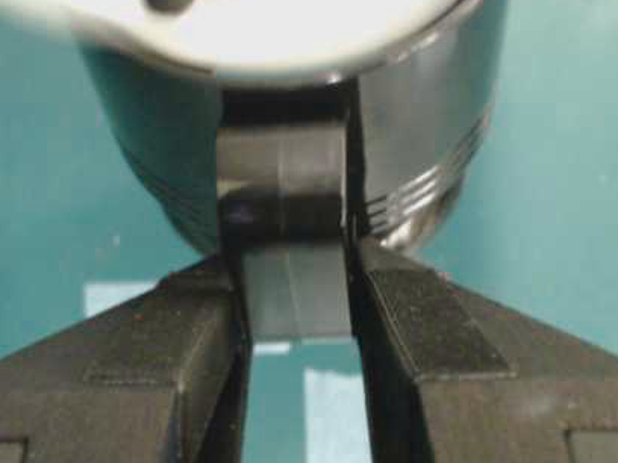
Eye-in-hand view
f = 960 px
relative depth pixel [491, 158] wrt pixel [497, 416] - 16 centimeters
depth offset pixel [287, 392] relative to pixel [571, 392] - 15 centimeters
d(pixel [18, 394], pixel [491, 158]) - 17 centimeters
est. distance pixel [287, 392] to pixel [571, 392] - 15 centimeters
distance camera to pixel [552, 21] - 24 centimeters
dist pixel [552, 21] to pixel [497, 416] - 18 centimeters
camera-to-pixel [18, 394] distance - 9 centimeters
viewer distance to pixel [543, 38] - 24 centimeters
